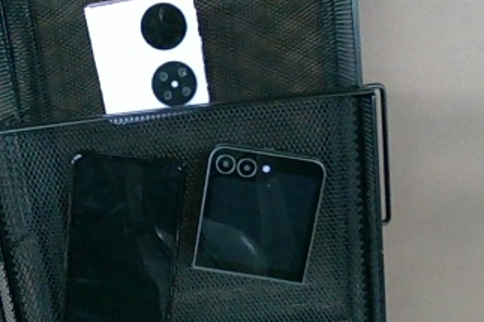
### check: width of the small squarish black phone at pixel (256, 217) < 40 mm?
no

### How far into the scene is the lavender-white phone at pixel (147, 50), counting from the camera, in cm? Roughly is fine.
approximately 39 cm

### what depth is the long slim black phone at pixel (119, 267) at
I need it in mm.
approximately 373 mm

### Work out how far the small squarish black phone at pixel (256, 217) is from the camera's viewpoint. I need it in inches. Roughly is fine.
approximately 14 in

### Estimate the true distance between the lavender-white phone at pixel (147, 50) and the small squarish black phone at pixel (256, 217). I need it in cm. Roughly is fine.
approximately 14 cm

